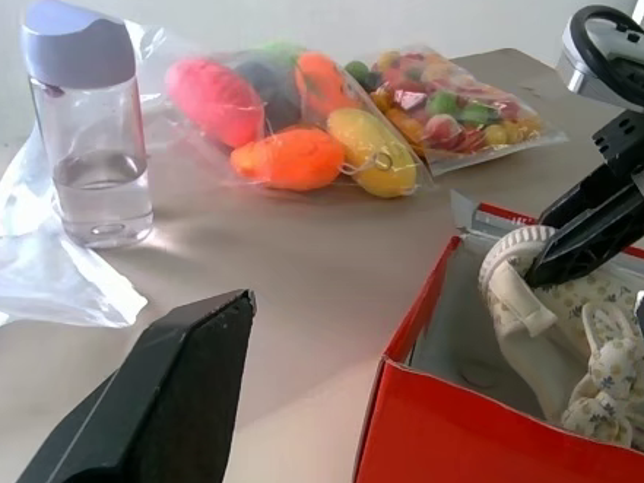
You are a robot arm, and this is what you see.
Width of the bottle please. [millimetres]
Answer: 52
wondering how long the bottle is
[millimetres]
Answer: 132
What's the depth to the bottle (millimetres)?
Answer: 292
